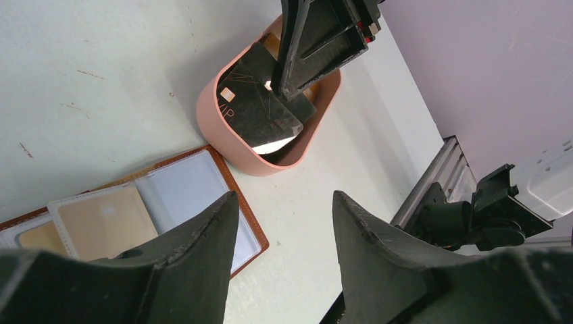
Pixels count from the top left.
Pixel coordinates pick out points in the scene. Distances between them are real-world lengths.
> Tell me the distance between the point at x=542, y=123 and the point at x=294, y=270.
As the crow flies, the point at x=542, y=123 to the point at x=294, y=270 is 60.0 centimetres.
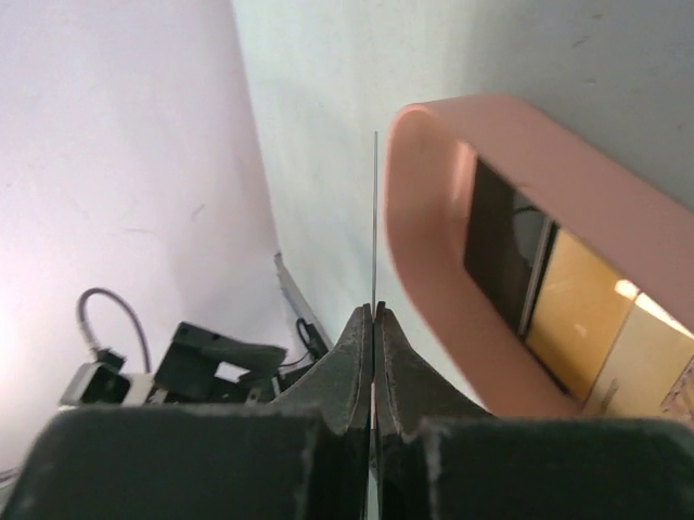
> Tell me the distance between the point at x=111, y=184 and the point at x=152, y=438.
As the crow flies, the point at x=111, y=184 to the point at x=152, y=438 is 78.1 centimetres.
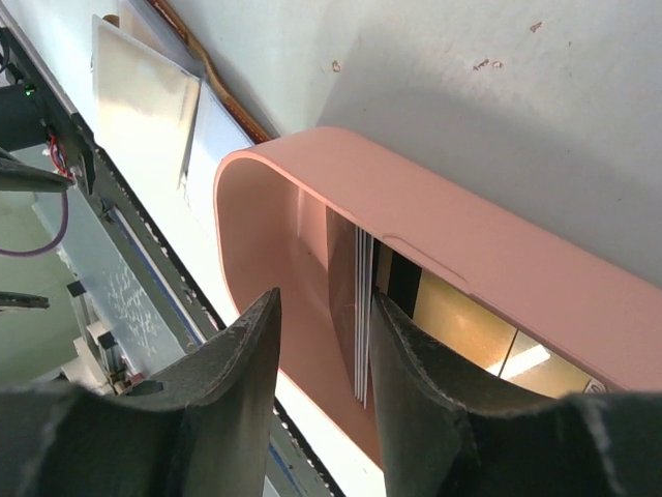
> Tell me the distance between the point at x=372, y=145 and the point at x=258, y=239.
As the crow flies, the point at x=372, y=145 to the point at x=258, y=239 is 7.1 centimetres.
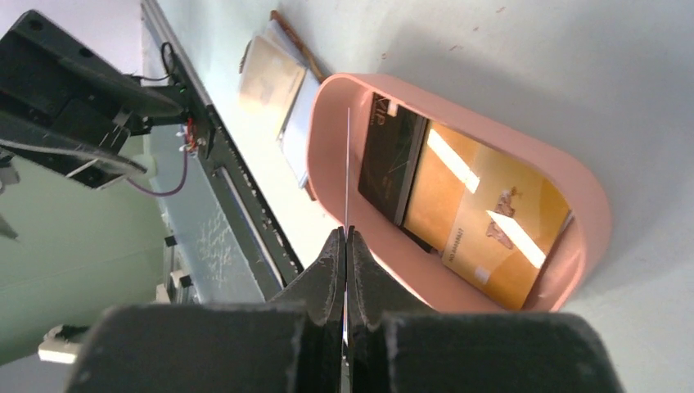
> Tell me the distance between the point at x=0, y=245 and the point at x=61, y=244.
As the crow flies, the point at x=0, y=245 to the point at x=61, y=244 is 17.4 centimetres.
